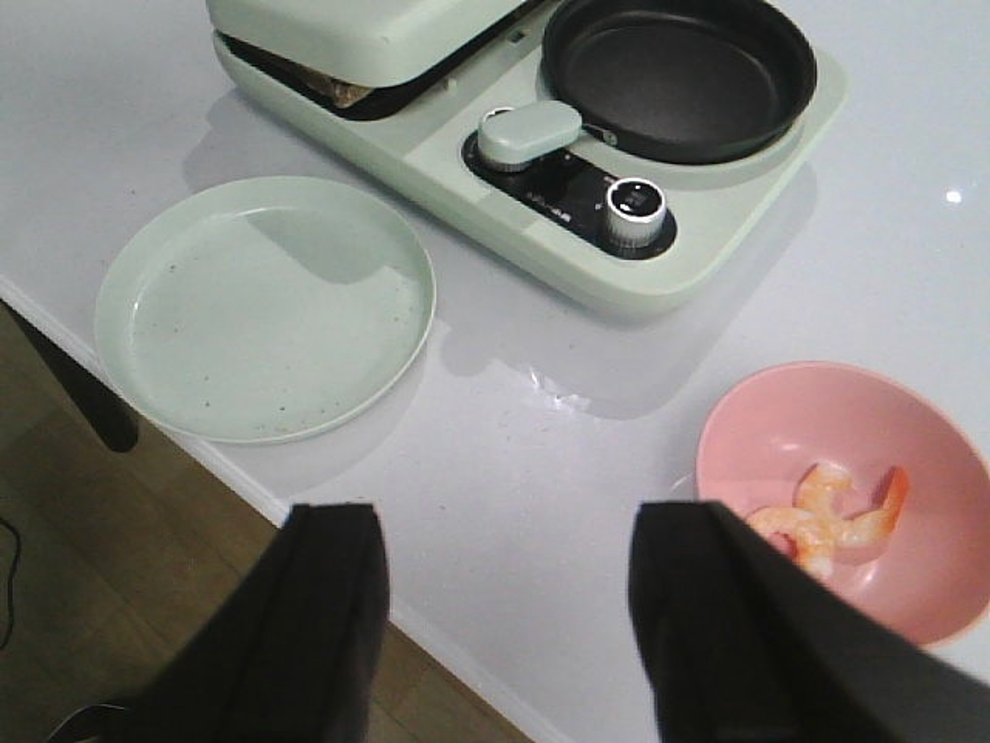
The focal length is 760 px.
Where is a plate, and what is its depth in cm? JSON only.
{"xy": [266, 308], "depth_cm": 44.3}
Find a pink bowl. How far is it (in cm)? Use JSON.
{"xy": [792, 417], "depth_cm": 38.4}
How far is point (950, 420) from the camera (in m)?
0.36
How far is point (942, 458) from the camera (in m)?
0.36
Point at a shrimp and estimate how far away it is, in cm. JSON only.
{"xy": [798, 525], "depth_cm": 36.9}
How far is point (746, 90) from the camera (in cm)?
48.6
